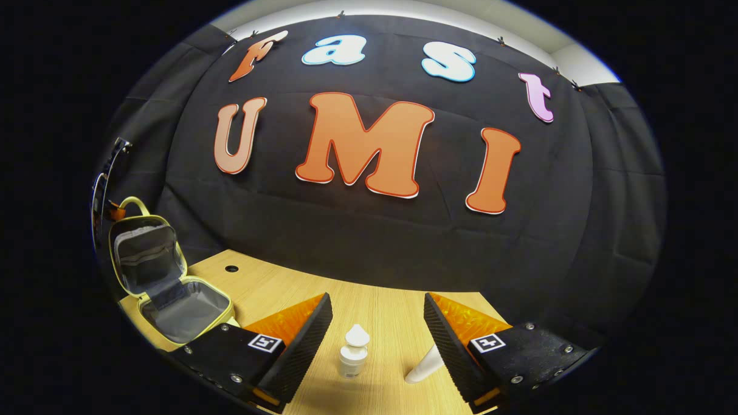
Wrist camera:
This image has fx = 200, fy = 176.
Looking through the camera, the wooden table at (276, 285) is about 53.6 centimetres away.
The depth of the spot at pixel (278, 188) is 55.3 centimetres.
The distance separating the wooden table at (276, 285) and the spot at pixel (428, 200) is roughly 55.6 centimetres.
The depth of the spot at pixel (437, 209) is 52.6 centimetres.
